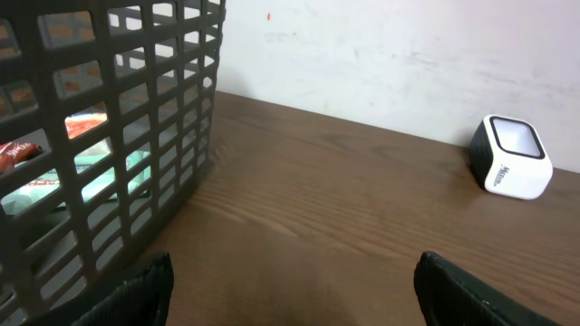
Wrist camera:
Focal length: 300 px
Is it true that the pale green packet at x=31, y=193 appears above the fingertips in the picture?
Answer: Yes
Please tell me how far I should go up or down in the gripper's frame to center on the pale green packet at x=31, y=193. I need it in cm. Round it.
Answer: Down 6 cm
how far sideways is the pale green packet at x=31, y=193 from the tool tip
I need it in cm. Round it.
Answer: Left 23 cm
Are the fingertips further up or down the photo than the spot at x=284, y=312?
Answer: Up
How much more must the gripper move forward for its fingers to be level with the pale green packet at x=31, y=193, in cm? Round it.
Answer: Roughly 15 cm
